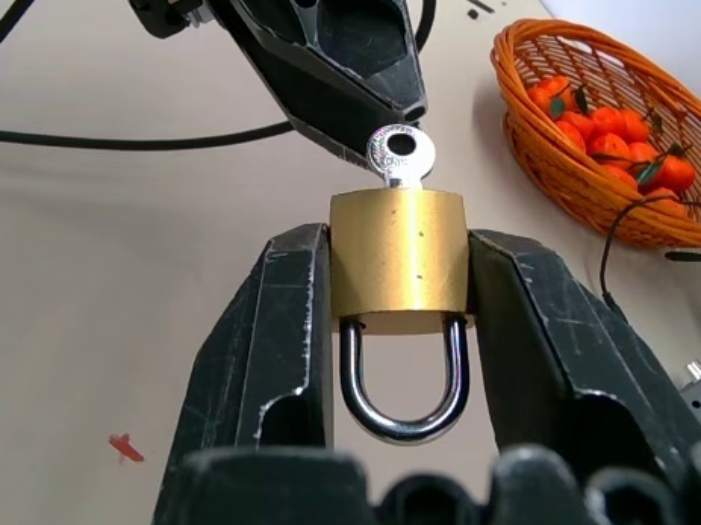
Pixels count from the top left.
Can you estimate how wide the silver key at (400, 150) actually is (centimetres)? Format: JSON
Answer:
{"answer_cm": 1.2}
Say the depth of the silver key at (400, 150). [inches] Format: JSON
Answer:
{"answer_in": 4.2}
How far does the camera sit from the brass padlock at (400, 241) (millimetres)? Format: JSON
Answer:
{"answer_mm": 98}
